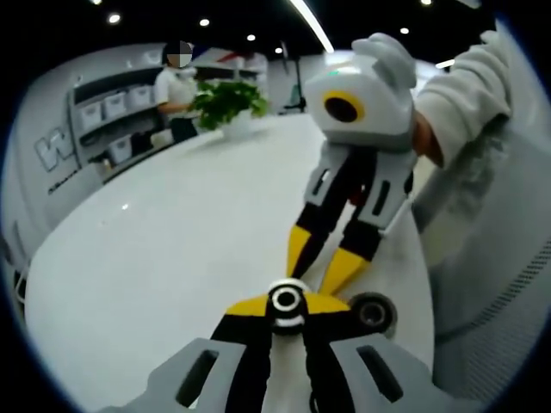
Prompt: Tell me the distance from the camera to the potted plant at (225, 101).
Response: about 0.620 metres

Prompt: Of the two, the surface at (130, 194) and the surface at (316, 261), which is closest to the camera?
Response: the surface at (316, 261)

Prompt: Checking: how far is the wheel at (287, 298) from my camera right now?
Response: about 0.124 metres

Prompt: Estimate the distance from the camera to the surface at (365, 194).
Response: about 0.125 metres

